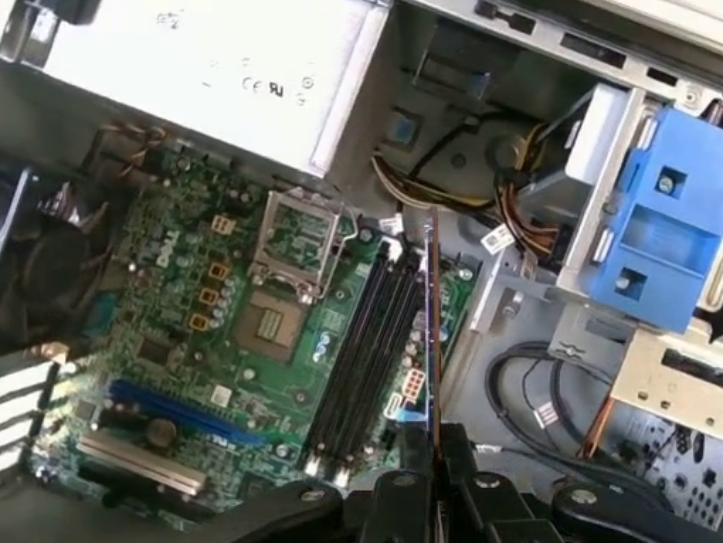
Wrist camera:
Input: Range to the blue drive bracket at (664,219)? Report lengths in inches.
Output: 8.5
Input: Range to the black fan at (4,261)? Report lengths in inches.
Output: 10.1
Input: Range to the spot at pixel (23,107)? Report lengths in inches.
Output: 10.1
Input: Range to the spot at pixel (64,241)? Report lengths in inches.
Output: 11.5
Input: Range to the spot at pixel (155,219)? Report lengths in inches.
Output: 15.2
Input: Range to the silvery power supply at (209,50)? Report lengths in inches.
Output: 9.3
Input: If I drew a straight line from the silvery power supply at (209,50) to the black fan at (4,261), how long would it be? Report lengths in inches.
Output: 5.1
